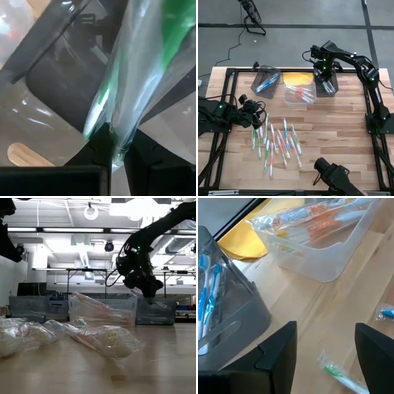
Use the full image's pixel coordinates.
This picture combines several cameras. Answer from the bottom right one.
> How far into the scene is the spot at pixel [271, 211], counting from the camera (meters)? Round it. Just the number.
0.43
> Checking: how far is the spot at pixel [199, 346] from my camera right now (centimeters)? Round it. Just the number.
22
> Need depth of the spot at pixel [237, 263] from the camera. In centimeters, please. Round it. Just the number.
38
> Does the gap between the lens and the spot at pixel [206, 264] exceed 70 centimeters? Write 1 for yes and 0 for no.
0
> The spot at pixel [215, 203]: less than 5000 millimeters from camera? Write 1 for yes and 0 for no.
1
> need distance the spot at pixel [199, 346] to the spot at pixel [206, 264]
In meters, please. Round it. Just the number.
0.17
